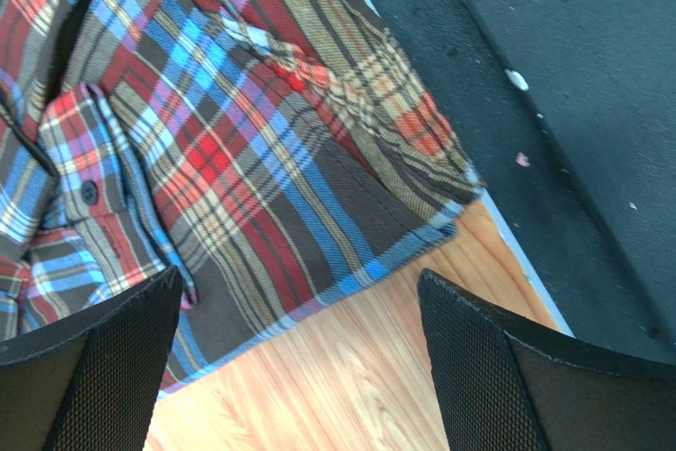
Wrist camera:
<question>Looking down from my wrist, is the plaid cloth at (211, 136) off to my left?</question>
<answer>yep</answer>
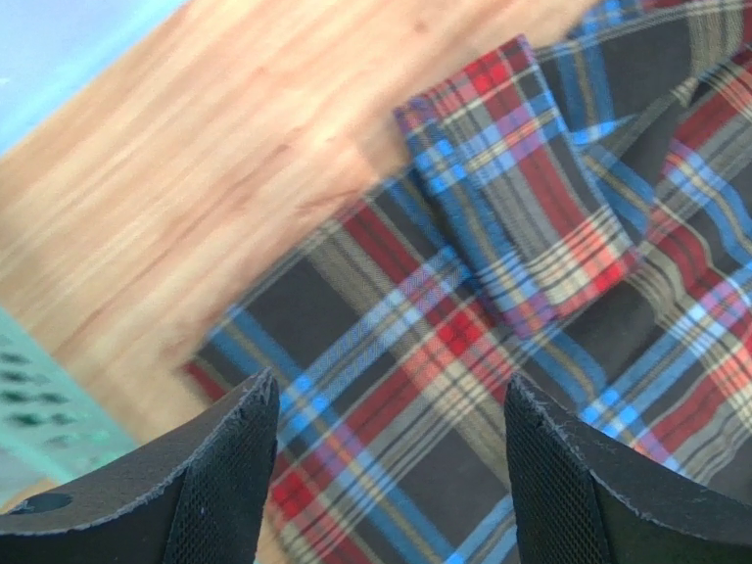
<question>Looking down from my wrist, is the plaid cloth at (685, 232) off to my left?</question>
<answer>nope</answer>
